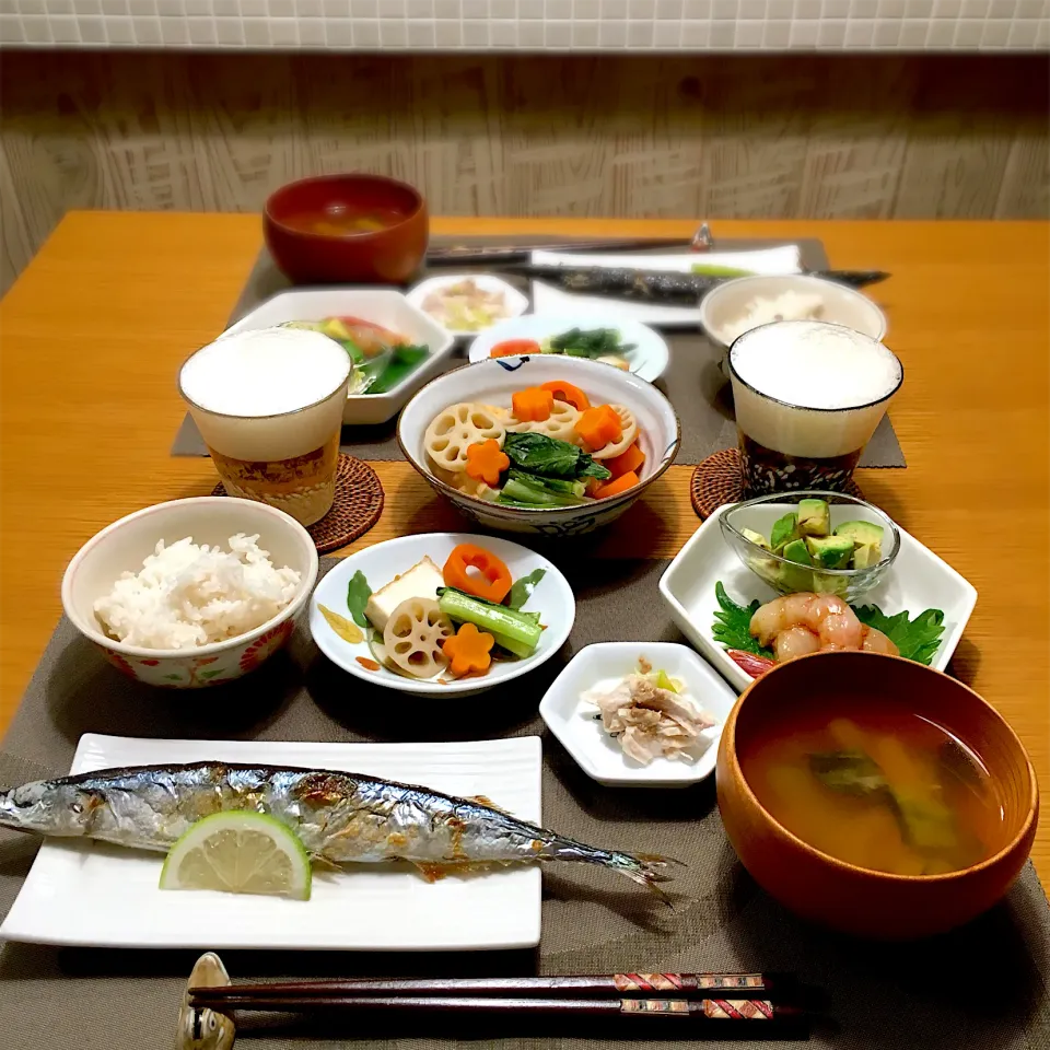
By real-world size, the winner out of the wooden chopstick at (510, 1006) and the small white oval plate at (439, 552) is the wooden chopstick.
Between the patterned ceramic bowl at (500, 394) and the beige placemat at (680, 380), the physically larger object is the beige placemat.
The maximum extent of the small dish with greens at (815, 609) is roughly 15 centimetres.
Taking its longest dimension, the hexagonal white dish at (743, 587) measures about 16 centimetres.
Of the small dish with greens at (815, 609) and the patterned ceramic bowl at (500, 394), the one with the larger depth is the patterned ceramic bowl.
